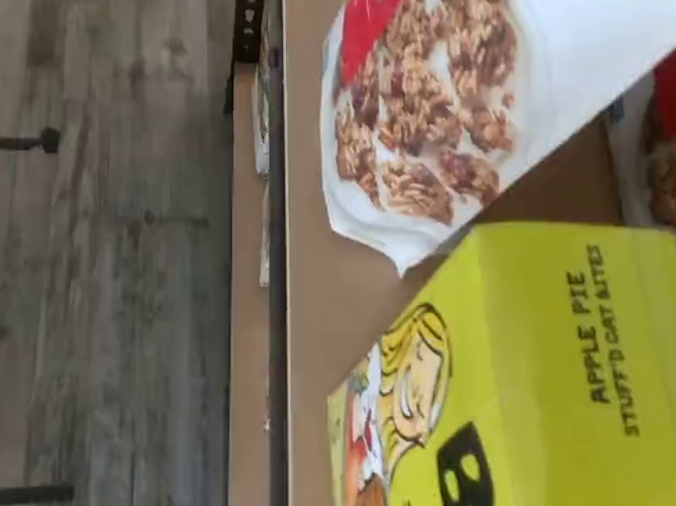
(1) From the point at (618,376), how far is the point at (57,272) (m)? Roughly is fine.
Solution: Somewhere around 1.00 m.
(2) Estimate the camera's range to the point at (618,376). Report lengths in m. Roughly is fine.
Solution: Maybe 0.17 m.
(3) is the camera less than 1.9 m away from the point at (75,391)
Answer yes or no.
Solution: yes
